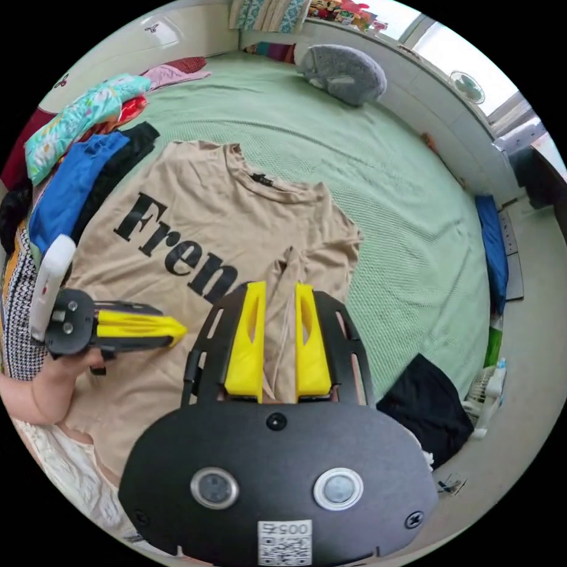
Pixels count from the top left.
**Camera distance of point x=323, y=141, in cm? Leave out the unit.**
33.5

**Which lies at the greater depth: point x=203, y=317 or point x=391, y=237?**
point x=391, y=237

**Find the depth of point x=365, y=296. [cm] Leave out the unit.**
25.3

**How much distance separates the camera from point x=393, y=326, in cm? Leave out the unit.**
25.0

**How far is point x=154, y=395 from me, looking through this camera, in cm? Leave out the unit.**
17.6

